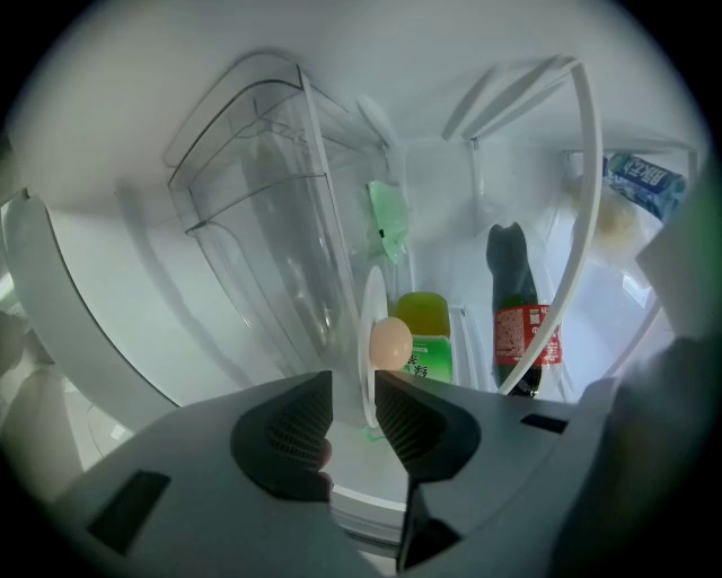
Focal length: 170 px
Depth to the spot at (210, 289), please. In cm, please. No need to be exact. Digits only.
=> 15
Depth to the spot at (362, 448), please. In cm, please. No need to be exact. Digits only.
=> 22
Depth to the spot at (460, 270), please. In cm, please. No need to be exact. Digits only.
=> 37
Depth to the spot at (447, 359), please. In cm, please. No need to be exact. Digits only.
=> 22
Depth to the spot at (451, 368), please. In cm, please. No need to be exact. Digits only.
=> 22
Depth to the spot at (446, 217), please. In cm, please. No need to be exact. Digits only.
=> 32
